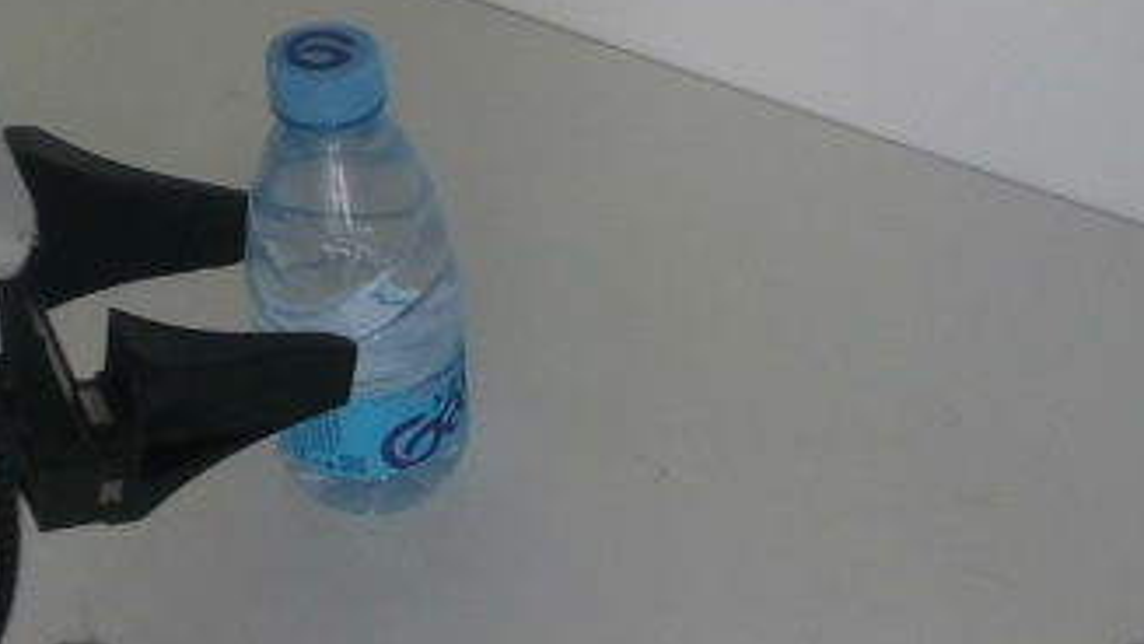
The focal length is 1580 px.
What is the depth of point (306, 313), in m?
0.458
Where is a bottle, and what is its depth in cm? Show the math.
Position in the image: (362, 278)
Opposite edges: (250, 282), (454, 251)
Apparent span = √((454 - 250)² + (282 - 251)²) = 206 px
Actual span ≈ 6.2 cm
Distance = focal length · actual span / apparent span = 1580 · 6.2 / 206 = 47.6 cm
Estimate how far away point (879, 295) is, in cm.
60.4
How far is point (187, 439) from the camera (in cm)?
40.3
